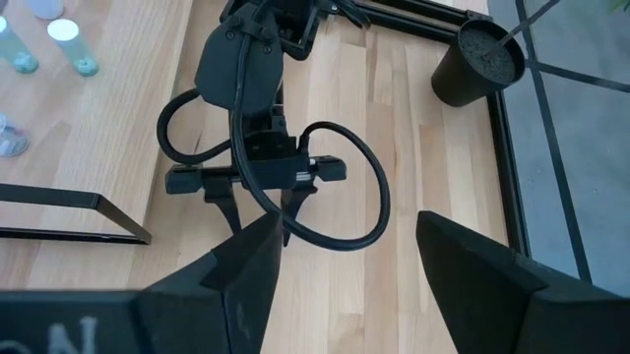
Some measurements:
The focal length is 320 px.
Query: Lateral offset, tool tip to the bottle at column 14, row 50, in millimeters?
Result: 324 mm to the left
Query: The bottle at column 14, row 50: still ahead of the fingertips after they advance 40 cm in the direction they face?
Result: No
